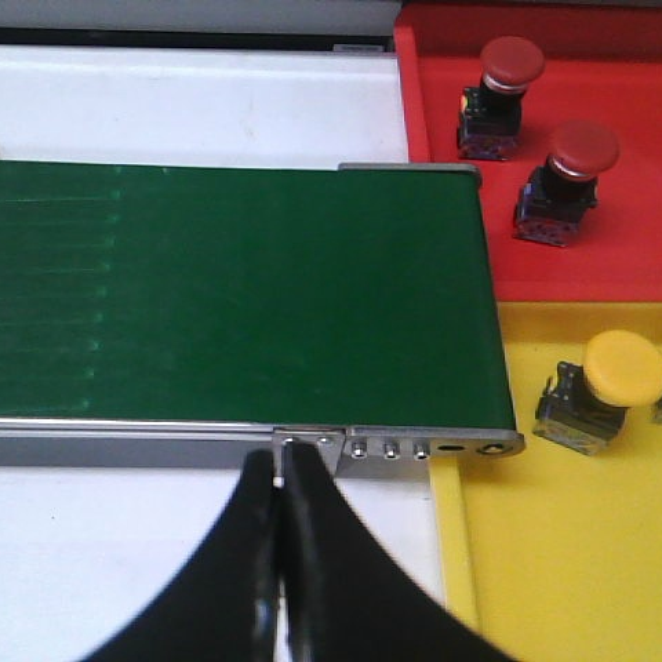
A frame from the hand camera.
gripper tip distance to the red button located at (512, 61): 362 millimeters.
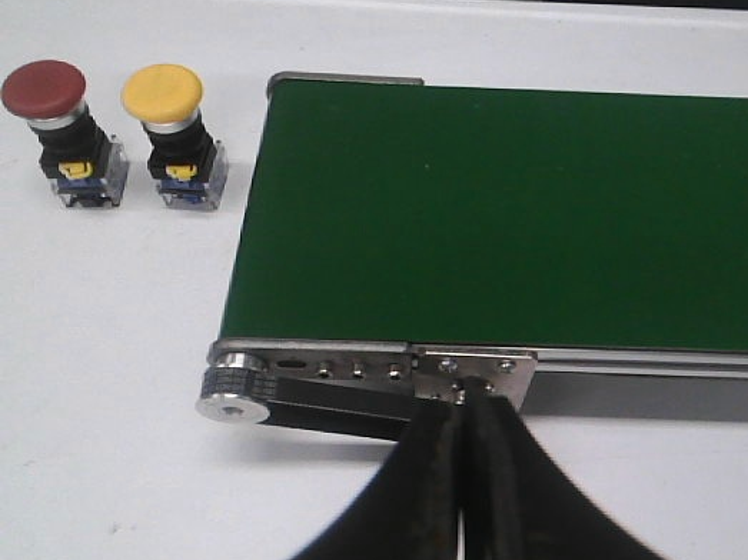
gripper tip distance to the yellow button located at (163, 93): 298 millimeters.
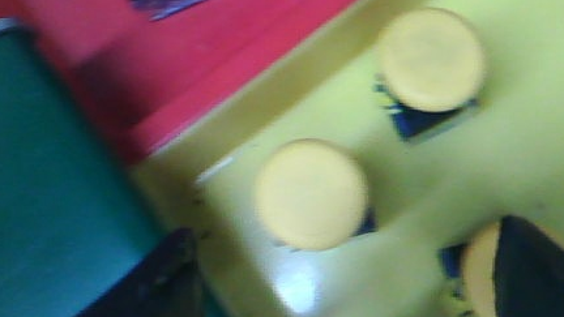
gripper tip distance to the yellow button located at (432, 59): 119 millimeters.
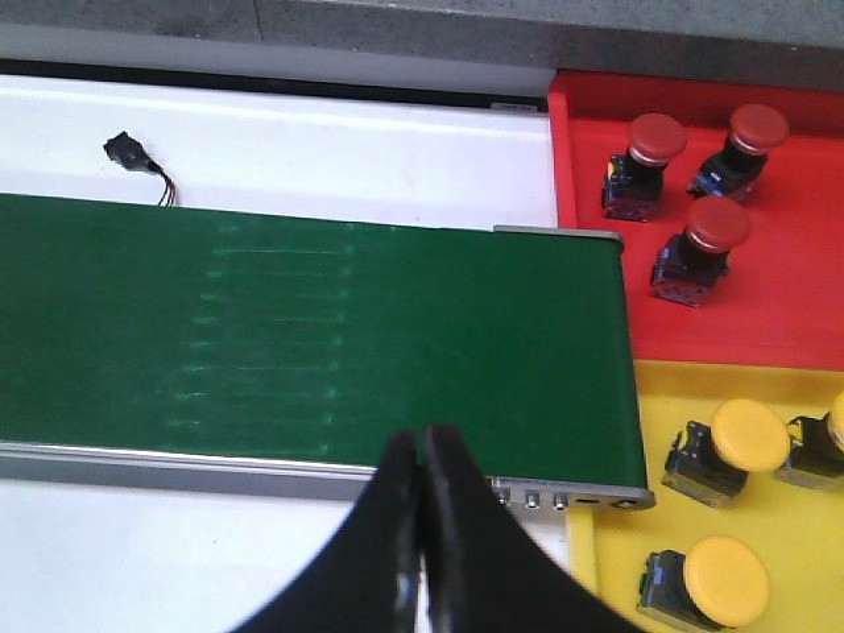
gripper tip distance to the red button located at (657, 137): 365 millimeters.
